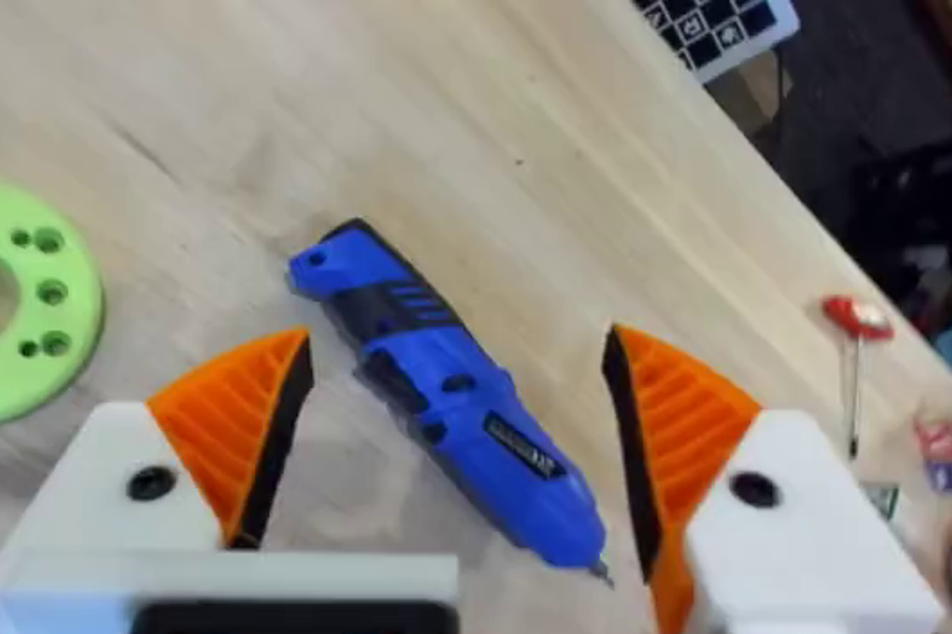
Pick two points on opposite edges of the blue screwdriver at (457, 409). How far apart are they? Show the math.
Real span: about 5.3 cm
Endpoints: (418, 443), (504, 369)
Span in pixels = sqrt((504 - 418)^2 + (443 - 369)^2) = 113 px
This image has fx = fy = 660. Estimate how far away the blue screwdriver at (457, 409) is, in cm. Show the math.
Depth = focal length * real span / span in pixels = 660 * 5.3 / 113 = 31.0 cm
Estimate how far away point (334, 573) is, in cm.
11.6
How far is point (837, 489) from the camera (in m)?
0.108
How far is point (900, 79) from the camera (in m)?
2.612
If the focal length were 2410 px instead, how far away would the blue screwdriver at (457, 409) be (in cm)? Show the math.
Depth = focal length * real span / span in pixels = 2410 * 5.3 / 113 = 113.0 cm
